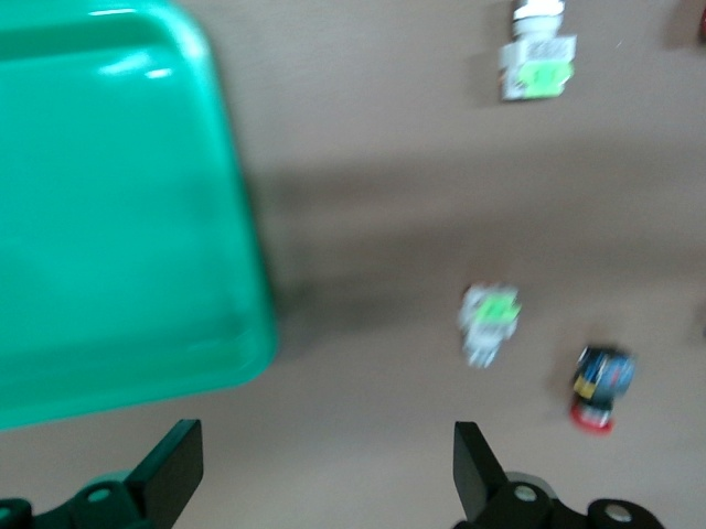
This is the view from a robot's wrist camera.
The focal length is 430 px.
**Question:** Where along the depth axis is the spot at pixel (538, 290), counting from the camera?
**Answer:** The estimated depth of the spot at pixel (538, 290) from the camera is 379 millimeters.

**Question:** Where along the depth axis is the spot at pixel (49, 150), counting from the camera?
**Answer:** The estimated depth of the spot at pixel (49, 150) from the camera is 281 millimeters.

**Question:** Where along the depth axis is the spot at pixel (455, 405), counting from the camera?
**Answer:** The estimated depth of the spot at pixel (455, 405) from the camera is 415 millimeters.

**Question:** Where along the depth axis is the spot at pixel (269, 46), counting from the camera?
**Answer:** The estimated depth of the spot at pixel (269, 46) from the camera is 276 millimeters.

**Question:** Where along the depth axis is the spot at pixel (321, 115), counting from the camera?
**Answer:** The estimated depth of the spot at pixel (321, 115) from the camera is 296 millimeters.

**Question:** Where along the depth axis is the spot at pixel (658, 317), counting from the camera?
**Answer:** The estimated depth of the spot at pixel (658, 317) from the camera is 407 millimeters.

